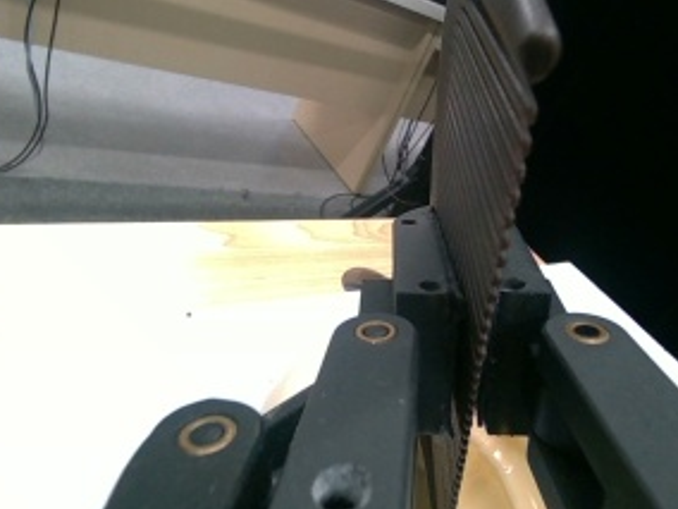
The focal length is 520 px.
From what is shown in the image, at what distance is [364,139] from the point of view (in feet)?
5.980

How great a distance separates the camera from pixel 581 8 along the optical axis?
3.704ft

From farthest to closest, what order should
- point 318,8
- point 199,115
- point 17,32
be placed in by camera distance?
1. point 199,115
2. point 318,8
3. point 17,32

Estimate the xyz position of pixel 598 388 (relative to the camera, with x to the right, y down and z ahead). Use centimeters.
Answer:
(3.2, 1.7, 6.1)

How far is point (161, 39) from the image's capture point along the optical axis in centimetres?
131.1

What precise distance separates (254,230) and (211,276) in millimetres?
69

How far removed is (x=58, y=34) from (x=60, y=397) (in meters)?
1.249

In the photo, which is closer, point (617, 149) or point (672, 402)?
point (672, 402)

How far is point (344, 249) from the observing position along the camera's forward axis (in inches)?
16.44

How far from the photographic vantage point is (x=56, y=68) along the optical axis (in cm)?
185.2

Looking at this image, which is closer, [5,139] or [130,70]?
[5,139]

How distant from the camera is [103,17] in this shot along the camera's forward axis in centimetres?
123.2

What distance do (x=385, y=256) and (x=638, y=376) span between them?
367mm

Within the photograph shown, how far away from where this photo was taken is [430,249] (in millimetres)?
105

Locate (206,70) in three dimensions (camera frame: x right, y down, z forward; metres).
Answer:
(-0.347, -0.489, 1.411)

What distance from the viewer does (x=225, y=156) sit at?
1.795m

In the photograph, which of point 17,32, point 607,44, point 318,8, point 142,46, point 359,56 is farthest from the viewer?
point 359,56

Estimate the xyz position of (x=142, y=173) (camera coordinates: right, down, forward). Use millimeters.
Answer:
(-563, -236, 1560)

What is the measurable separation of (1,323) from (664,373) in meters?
0.277

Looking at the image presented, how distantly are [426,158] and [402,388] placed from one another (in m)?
1.412

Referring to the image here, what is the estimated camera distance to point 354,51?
1.544 meters

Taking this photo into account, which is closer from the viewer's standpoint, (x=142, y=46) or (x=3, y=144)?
(x=142, y=46)

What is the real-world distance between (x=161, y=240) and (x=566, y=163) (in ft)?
3.610
